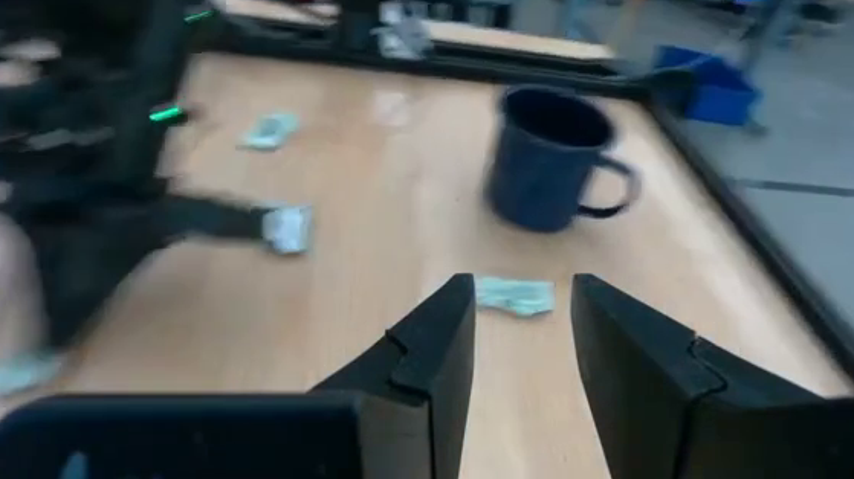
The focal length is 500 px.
the black mug grip opening (cm) ... 11.3
true distance the loose sachet @ (514, 295) to the black mug @ (555, 157) (cm) ... 10.4
